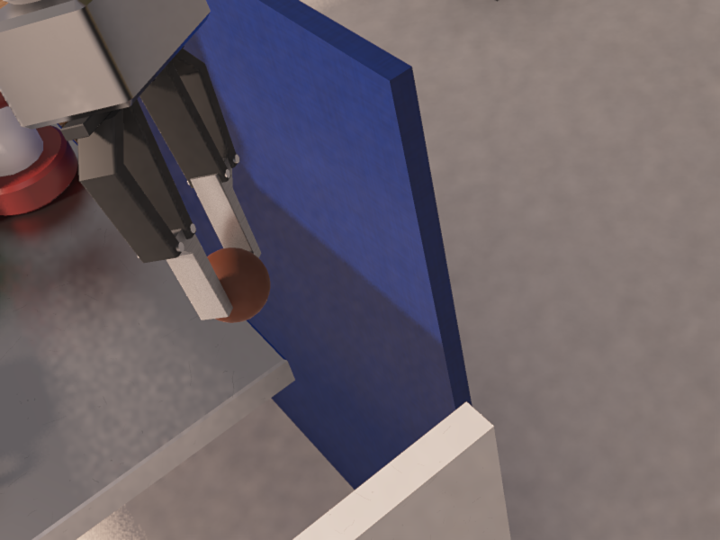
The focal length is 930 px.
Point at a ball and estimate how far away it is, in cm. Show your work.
Position in the image: (241, 282)
Edge pixels: (235, 247), (245, 320)
Size in the image = √((245 − 235)² + (320 − 247)²) = 74 px
Real size ≈ 3.8 cm
Distance from the camera = focal length × real size ÷ size in the image = 930 × 3.8 ÷ 74 = 47.8 cm
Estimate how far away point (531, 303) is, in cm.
182.3
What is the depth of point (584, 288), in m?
1.824
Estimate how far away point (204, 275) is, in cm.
45.0
